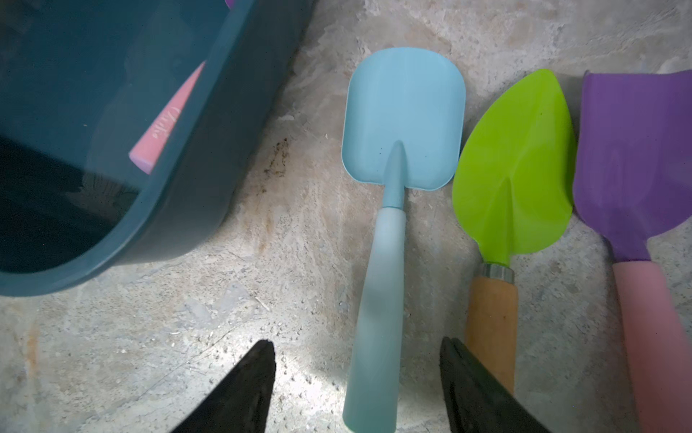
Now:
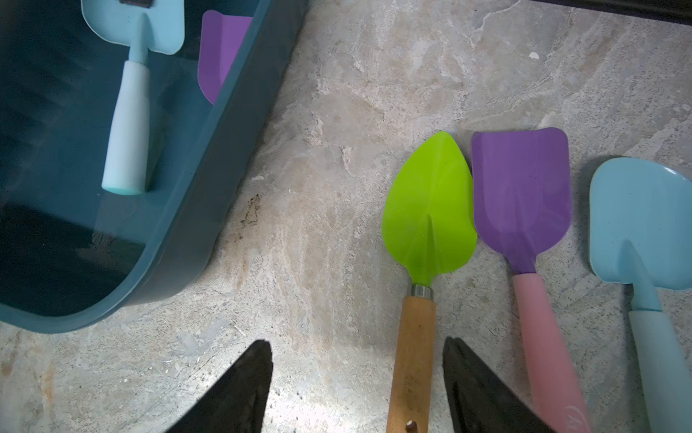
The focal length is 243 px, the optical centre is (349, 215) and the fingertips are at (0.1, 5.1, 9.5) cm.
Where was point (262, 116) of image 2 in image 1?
[295, 37]
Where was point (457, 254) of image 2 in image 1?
[546, 229]
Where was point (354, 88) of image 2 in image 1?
[413, 10]
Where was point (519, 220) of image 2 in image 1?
[627, 192]
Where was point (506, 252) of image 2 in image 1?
[607, 232]
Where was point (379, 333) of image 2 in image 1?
[437, 320]
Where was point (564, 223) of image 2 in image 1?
[686, 201]
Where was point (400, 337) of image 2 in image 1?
[472, 329]
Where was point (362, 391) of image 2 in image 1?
[413, 387]
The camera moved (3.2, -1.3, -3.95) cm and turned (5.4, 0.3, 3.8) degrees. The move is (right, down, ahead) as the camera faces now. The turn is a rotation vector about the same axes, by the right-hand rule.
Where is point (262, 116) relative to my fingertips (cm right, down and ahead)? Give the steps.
Same point in image 1: (295, 37)
Lens distortion: small
Corrected for the turn = (295, 37) rotated by (-5.4, -0.3, -3.8) degrees = (287, 73)
Disparity in y = 73 − 116 = -43 px
Pixels from centre = 73 − 215 = -142 px
Depth = (focal length × move down − pixels from centre × move ahead) ÷ disparity = (243 × (-1.3) − (-142) × (-3.95)) ÷ (-43) = (-315.9 − 560.9) ÷ (-43) = -876.8 ÷ (-43) = 20.4 cm
Right of the camera ≈ -7.3 cm
Down from the camera ≈ -7.8 cm
From the fingertips = (right, down, depth) − fingertips = (-7.3, -7.8, 20.4) − (0.1, 5.1, 9.5) = (-7.4, -12.9, 10.9) cm
Is that point where the fingertips would close? no
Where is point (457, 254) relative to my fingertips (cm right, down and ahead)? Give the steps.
Same point in image 1: (546, 229)
Lens distortion: small
Corrected for the turn = (546, 229) rotated by (-5.4, -0.3, -3.8) degrees = (547, 239)
Disparity in x = 547 − 457 = 90 px
Pixels from centre = 547 − 349 = 198 px
Depth = (focal length × move right − pixels from centre × move ahead) ÷ disparity = (243 × 3.2 − 198 × (-3.95)) ÷ 90 = (777.6 − (-782.1)) ÷ 90 = 1559.7 ÷ 90 = 17.3 cm
Right of the camera ≈ 7.6 cm
Down from the camera ≈ 2.6 cm
From the fingertips = (right, down, depth) − fingertips = (7.6, 2.6, 17.3) − (0.1, 5.1, 9.5) = (7.5, -2.5, 7.8) cm
Is that point where the fingertips would close? no
